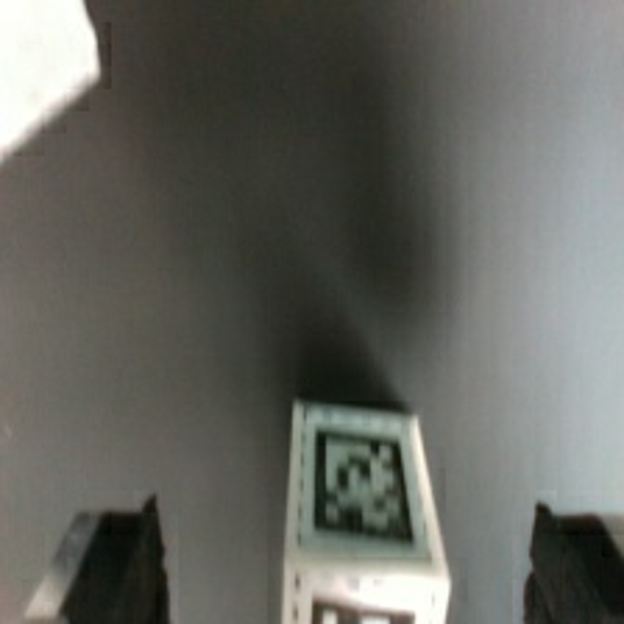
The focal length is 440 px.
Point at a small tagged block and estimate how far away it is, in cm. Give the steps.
Pixel: (366, 544)
Endpoints: (287, 512), (434, 519)
Size in pixels = √((434 − 287)² + (519 − 512)²) = 147 px
Actual size ≈ 3.0 cm
Depth = focal length × actual size ÷ size in pixels = 440 × 3.0 ÷ 147 = 9.0 cm
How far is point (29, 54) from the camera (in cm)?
8.9
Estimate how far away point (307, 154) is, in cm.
9.3
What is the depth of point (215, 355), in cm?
10.6
